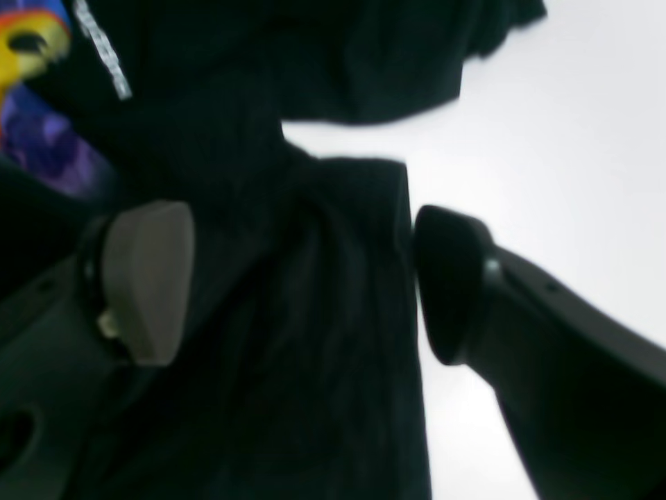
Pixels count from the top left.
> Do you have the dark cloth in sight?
yes
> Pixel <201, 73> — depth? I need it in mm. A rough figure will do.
221
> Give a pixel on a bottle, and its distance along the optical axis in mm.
not visible
